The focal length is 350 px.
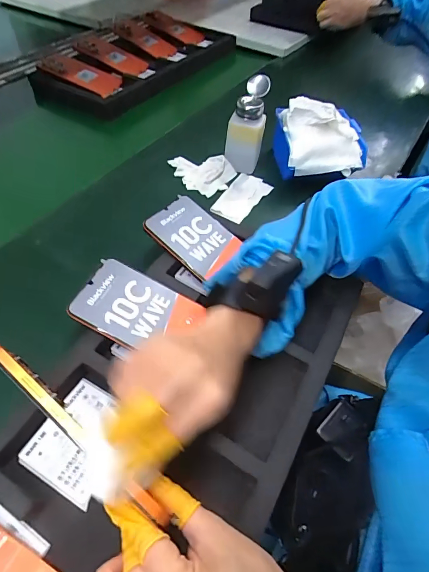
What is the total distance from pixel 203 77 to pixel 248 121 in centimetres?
36.8

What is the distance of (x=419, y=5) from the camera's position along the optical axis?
27.16 inches

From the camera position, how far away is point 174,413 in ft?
0.729

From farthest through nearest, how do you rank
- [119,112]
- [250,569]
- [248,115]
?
[119,112] > [248,115] > [250,569]

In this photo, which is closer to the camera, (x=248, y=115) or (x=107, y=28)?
(x=248, y=115)

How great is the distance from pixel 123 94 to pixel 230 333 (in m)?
0.579

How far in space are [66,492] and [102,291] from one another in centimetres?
17.6

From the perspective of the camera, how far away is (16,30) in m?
1.013

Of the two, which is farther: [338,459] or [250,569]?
[338,459]

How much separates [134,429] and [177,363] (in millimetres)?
49

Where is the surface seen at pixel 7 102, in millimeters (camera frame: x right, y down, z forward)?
(-413, -366, 695)

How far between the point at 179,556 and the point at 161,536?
0.049 feet

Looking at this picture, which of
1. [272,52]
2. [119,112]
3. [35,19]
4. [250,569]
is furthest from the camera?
[35,19]

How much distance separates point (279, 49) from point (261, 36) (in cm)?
5.2

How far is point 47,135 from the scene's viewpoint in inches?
30.00

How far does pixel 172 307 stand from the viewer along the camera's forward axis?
361mm

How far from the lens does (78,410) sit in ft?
1.044

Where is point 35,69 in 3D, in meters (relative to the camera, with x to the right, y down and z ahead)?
(-0.352, -0.426, 0.687)

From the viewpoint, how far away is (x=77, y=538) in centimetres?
26.5

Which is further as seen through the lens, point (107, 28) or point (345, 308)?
point (107, 28)

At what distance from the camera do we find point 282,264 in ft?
0.950

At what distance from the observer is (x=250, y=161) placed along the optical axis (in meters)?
0.542

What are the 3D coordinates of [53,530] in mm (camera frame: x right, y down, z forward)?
(-123, 187, 267)
